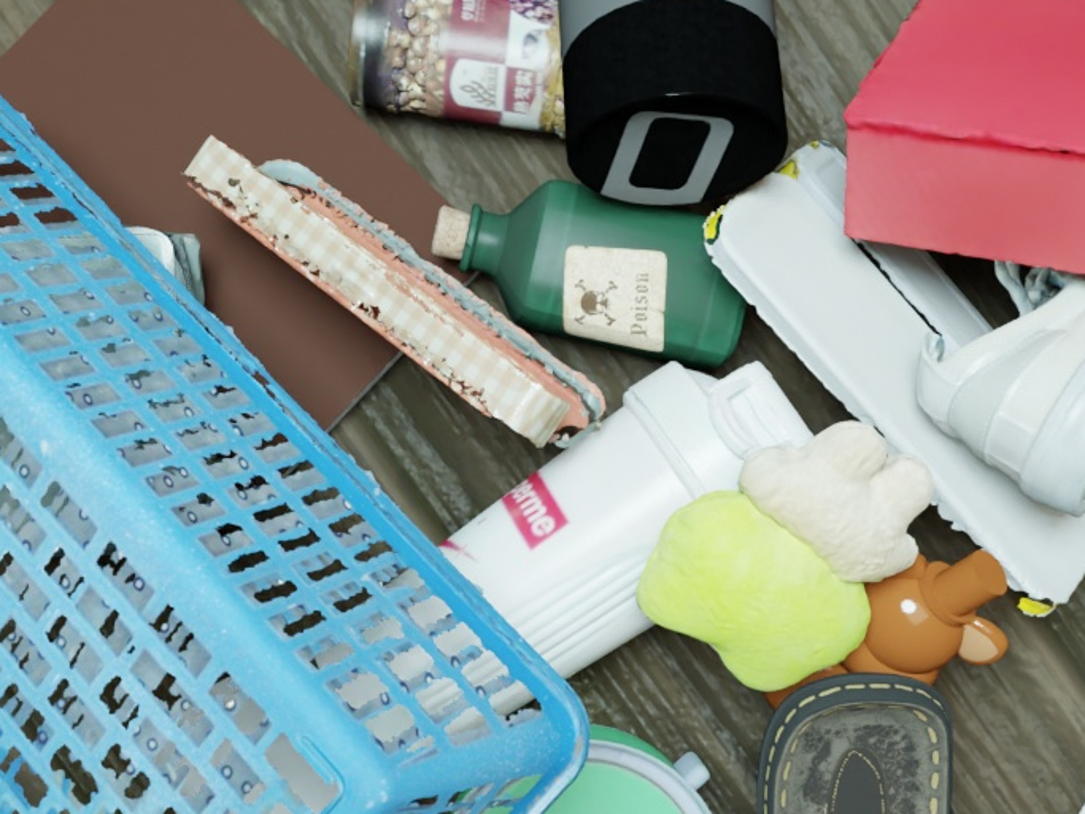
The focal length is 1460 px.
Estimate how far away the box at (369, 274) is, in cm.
57.9
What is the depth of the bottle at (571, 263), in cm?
61.9
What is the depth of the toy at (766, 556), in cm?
54.8
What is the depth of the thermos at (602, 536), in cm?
61.2
